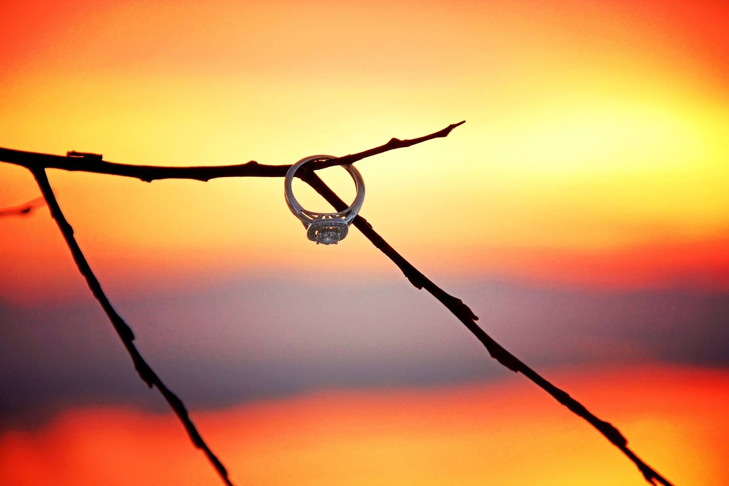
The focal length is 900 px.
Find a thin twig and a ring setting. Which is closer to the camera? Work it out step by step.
Thin twig: pixel (337, 203), depth ≈ 22.2 cm
Ring setting: pixel (324, 220), depth ≈ 25.0 cm
Depths: 22.2 < 25.0
Answer: thin twig
